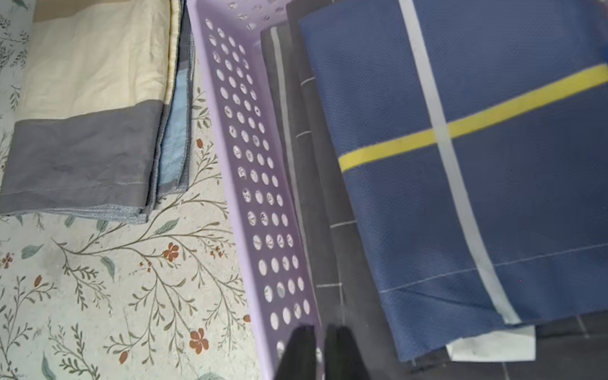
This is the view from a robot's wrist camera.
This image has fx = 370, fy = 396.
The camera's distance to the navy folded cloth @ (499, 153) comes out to 20.4 centimeters.
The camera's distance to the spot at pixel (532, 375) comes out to 21.3 centimeters.
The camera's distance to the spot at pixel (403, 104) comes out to 22.8 centimeters.
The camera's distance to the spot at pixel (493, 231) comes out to 20.4 centimeters.
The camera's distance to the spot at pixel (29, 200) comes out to 43.0 centimeters.
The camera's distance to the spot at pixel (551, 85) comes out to 19.1 centimeters.
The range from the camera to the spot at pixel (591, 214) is 18.5 centimeters.
